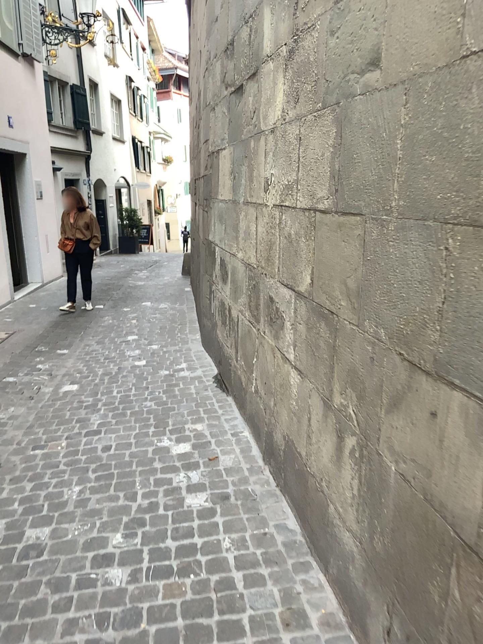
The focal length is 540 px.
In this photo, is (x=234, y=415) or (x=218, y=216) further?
(x=218, y=216)

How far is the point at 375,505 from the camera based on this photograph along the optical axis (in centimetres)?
161

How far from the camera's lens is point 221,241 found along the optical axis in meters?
3.95

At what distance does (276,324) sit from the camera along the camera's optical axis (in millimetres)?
2631

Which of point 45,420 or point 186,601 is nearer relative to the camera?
point 186,601

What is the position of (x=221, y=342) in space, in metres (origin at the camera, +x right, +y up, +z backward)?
(-0.15, -0.21, -4.10)

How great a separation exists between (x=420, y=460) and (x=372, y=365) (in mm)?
342

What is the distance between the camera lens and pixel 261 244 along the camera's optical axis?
2873mm

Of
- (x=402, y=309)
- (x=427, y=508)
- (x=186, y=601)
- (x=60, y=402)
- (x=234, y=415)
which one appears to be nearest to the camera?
(x=427, y=508)

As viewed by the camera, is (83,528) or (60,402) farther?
(60,402)

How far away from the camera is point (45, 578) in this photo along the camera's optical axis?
2092 mm

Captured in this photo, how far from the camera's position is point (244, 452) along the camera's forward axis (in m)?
3.03

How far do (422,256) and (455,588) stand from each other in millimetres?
769

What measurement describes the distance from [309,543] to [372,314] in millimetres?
1112

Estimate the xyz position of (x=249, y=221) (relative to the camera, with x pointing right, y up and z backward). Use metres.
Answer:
(0.05, 0.54, -3.10)

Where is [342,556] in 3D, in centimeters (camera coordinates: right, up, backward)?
(36, -84, -188)

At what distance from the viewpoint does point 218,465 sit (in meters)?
2.90

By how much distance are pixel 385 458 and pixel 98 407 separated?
104 inches

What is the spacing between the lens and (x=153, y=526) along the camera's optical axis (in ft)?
7.88

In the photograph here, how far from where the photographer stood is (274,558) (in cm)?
216

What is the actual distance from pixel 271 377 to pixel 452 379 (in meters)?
1.57

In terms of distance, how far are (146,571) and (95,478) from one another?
81 cm

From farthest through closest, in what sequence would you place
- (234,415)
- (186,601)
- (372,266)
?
(234,415) → (186,601) → (372,266)
